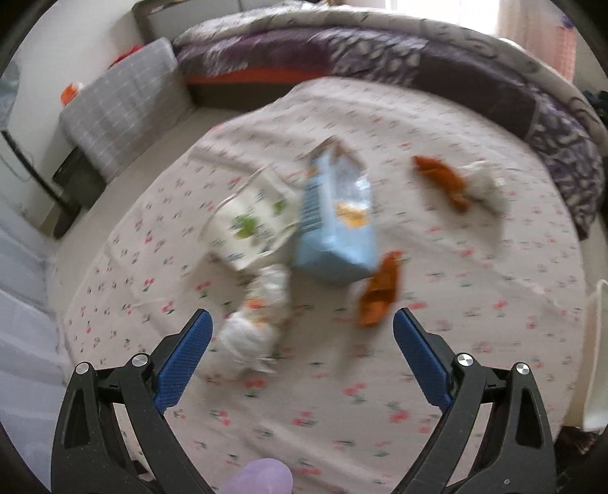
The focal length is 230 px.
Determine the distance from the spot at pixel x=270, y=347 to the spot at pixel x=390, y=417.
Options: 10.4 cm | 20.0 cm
10.4 cm
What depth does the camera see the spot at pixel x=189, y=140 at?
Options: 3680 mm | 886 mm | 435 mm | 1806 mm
886 mm
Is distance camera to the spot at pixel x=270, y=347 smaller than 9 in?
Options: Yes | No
Yes
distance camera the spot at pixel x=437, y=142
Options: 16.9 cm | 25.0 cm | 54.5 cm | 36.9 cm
25.0 cm
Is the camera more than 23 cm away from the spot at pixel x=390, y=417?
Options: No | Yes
No
